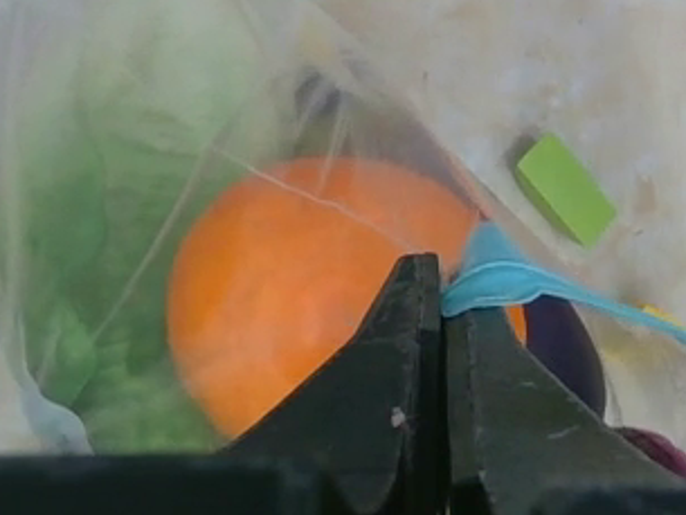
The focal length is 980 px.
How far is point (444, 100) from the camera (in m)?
0.461
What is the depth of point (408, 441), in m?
0.084
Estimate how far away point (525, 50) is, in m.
0.480
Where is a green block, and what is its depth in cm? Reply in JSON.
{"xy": [561, 187], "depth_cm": 46.3}
